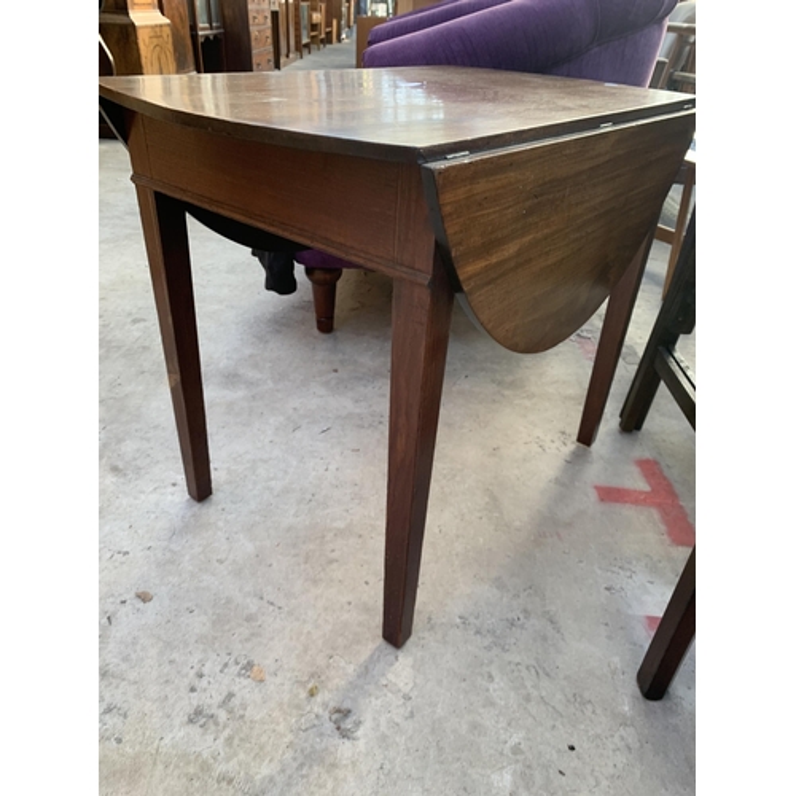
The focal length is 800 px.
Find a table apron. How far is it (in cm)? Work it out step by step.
Pixel: (293, 193)
Edges: (128, 139), (433, 234)
Size in pixels = sqrt((433 - 128)**2 + (234 - 139)**2) = 319 px
Real size ~ 43.0 cm
Depth = focal length * real size / size in pixels = 800 * 43.0 / 319 = 107.8 cm
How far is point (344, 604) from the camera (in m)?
1.485
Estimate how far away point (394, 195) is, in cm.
97.6
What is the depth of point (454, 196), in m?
0.917
